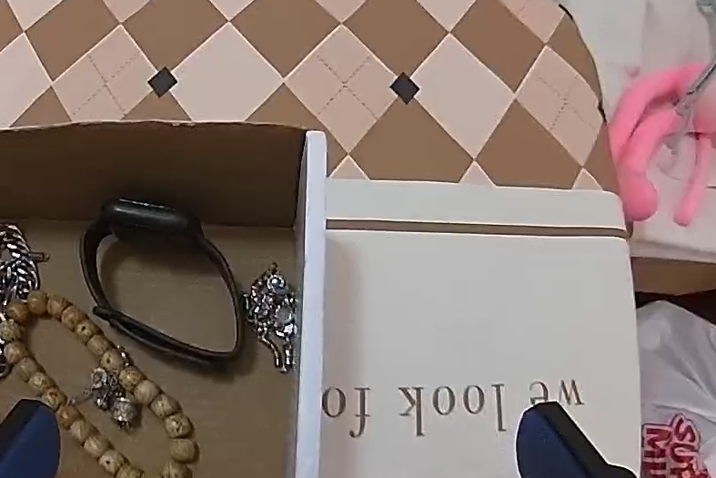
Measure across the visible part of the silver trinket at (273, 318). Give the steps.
Actual span ≈ 4.2 cm
Opposite edges: (266, 270), (282, 373)
Apparent span = √((282 - 266)² + (373 - 270)²) = 104 px
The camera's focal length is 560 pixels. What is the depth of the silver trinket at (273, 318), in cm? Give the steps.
Depth = focal length × actual span / apparent span = 560 × 4.2 / 104 = 22.6 cm
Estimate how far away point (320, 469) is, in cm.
20.0
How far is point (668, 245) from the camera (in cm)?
50.8
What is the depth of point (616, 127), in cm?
53.6
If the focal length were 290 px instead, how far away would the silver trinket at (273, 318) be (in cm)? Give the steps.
Depth = focal length × actual span / apparent span = 290 × 4.2 / 104 = 11.7 cm
